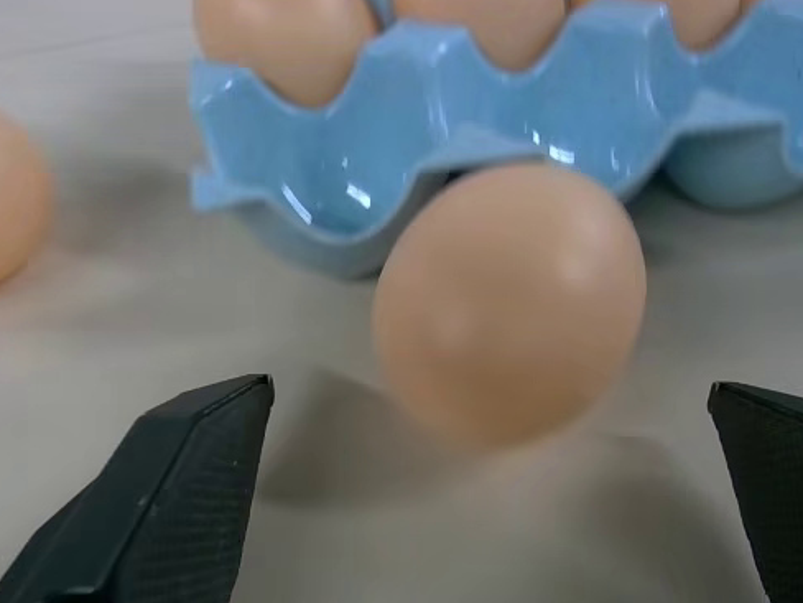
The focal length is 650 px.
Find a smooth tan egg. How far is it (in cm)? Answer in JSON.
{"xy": [512, 287], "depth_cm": 8.6}
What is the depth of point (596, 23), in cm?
13.6
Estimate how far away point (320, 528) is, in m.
0.102
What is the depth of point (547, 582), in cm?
9.6
